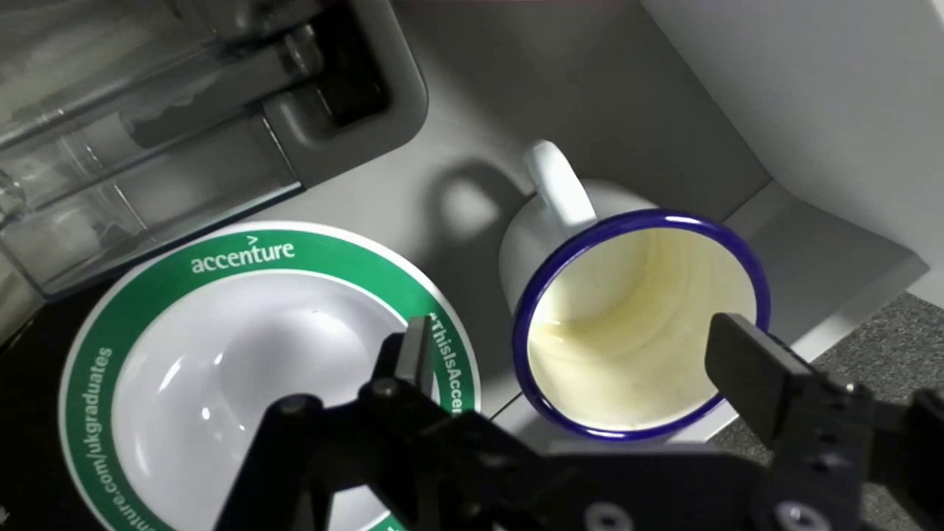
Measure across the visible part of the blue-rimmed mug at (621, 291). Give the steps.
Actual size ≈ 8.6 cm
Edges: (558, 423), (662, 208)
Size in pixels = √((662 − 558)² + (423 − 208)²) = 239 px
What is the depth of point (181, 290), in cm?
19.3
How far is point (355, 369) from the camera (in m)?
0.234
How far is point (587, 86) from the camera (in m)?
0.221
